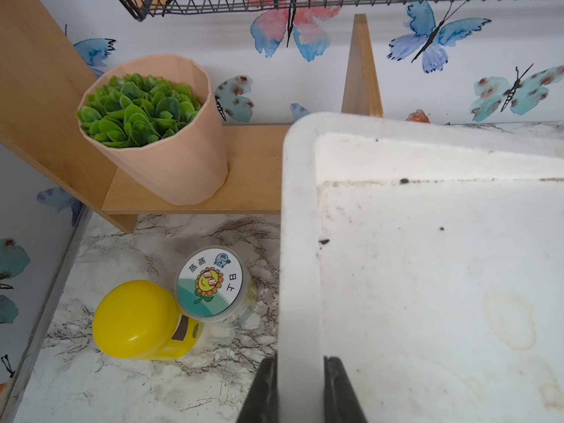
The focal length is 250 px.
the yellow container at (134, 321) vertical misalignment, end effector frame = 3.9 inches down
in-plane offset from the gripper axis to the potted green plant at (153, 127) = 5.4 inches left / 2.3 inches up
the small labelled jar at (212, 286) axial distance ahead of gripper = 6.3 inches
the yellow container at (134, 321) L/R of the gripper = left
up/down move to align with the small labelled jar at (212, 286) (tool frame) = 3.8 inches down
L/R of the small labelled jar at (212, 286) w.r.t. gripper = left
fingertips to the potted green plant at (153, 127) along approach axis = 7.5 inches
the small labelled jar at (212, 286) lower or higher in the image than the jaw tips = higher
